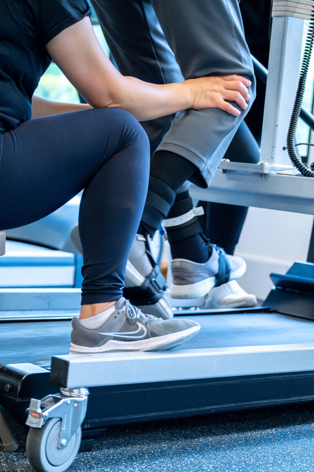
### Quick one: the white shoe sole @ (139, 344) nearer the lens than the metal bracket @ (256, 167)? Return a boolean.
True

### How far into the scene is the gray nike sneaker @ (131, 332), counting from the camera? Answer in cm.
The camera is 163.5 cm from the gray nike sneaker @ (131, 332).

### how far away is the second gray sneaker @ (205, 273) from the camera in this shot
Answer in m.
Somewhere near 2.206 m.

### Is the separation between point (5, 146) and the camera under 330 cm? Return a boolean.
True

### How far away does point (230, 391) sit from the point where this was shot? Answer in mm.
1777 mm from the camera.

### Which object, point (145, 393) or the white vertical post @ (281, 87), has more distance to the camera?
The white vertical post @ (281, 87), by depth.

